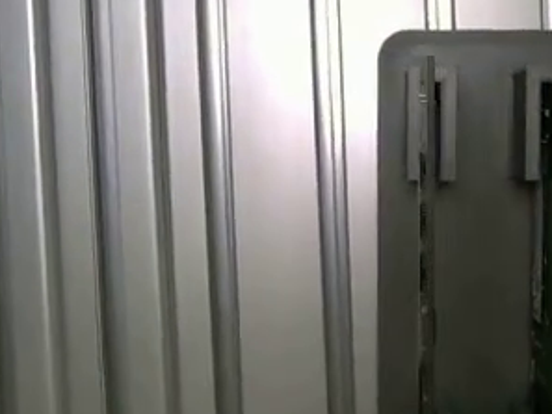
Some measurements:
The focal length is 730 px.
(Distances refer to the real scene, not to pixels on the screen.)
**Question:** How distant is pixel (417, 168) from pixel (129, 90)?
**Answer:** Around 10.7 cm

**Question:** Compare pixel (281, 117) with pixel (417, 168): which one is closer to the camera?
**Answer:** Pixel (417, 168)

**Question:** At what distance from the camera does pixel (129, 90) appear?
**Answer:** Around 26.2 cm

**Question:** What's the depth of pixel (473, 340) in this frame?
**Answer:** Around 24.1 cm

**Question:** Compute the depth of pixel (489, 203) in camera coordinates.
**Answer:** Around 23.7 cm

